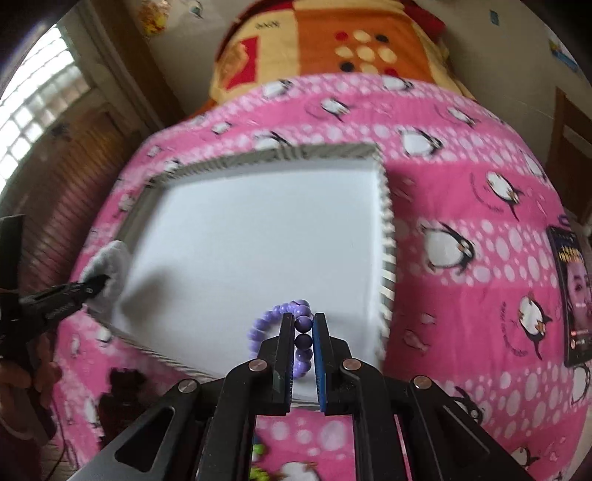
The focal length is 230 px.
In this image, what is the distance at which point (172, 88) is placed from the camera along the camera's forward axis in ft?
1.737

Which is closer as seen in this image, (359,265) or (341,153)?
(359,265)

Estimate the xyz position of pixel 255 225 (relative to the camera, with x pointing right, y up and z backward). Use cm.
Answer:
(-4.2, 3.6, -22.3)

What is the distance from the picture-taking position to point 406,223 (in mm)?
189

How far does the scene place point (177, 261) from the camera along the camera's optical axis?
9.03 inches

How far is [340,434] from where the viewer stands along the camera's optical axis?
0.125 m

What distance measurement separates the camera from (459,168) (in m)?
0.189

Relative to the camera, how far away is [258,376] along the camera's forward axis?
6.8 centimetres

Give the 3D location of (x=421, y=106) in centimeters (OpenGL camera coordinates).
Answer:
(17.5, 22.2, -23.2)

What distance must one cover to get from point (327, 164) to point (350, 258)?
11.2 cm

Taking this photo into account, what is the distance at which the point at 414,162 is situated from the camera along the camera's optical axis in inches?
8.29

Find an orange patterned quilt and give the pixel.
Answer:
[333,48]

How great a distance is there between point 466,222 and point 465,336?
106mm

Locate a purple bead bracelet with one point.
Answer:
(303,323)

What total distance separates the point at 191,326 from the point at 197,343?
0.017 metres

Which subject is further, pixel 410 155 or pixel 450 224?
pixel 410 155

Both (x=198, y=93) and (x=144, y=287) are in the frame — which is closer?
(x=144, y=287)

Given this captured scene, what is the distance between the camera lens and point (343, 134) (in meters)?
0.249

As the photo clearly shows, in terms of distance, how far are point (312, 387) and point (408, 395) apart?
0.096 meters
